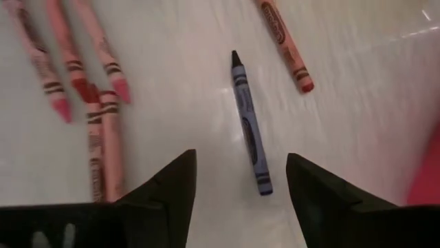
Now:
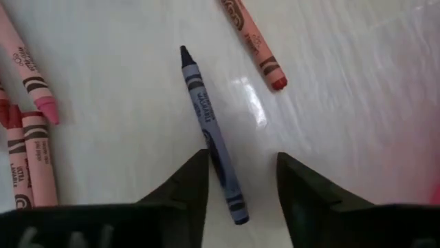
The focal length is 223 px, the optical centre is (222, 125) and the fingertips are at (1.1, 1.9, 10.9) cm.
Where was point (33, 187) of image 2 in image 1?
[105, 153]
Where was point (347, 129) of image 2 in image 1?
[354, 129]
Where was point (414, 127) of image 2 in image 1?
[403, 130]
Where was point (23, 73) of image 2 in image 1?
[105, 59]
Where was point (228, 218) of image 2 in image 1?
[256, 189]
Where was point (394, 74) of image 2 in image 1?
[389, 88]
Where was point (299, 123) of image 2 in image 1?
[319, 121]
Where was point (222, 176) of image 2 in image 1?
[255, 156]
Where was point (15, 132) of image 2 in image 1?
[94, 106]
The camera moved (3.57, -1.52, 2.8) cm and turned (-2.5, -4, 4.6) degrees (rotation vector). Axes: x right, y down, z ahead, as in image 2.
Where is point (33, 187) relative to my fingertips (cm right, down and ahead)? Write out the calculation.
Match in image 1: (105, 153)
Lens distortion: small
With the camera's turn undone = (105, 153) rotated by (2.5, 4, -4.6) degrees = (127, 151)
Disparity in x = 127 - 33 = 94 px
Pixels from centre = 127 - 222 = -95 px
Depth = (focal length * move right - pixels from centre * move ahead) / disparity = (223 * 3.57 - (-95) * 2.8) / 94 = (796.11 - (-266)) / 94 = 1062.11 / 94 = 11.3 cm
Right of the camera = (x - centre x) * depth / focal length = (33 - 222) * 11.3 / 223 = -9.6 cm
Down from the camera = (y - centre y) * depth / focal length = (187 - 125) * 11.3 / 223 = 3.1 cm
Offset = (right, down, depth) - fingertips = (-9.6, 3.1, 11.3) - (1.1, 1.9, 10.9) = (-10.7, 1.2, 0.4) cm
Between the fingers? no
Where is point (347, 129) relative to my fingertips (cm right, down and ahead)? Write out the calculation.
Match in image 1: (354, 129)
Lens distortion: small
With the camera's turn undone = (354, 129) rotated by (2.5, 4, -4.6) degrees = (376, 107)
Disparity in x = 376 - 347 = 29 px
Pixels from centre = 376 - 222 = 154 px
Depth = (focal length * move right - pixels from centre * move ahead) / disparity = (223 * 3.57 - 154 * 2.8) / 29 = (796.11 - 431.2) / 29 = 364.91 / 29 = 12.6 cm
Right of the camera = (x - centre x) * depth / focal length = (347 - 222) * 12.6 / 223 = 7.1 cm
Down from the camera = (y - centre y) * depth / focal length = (129 - 125) * 12.6 / 223 = 0.2 cm
Offset = (right, down, depth) - fingertips = (7.1, 0.2, 12.6) - (1.1, 1.9, 10.9) = (6.0, -1.7, 1.7) cm
Between the fingers? no
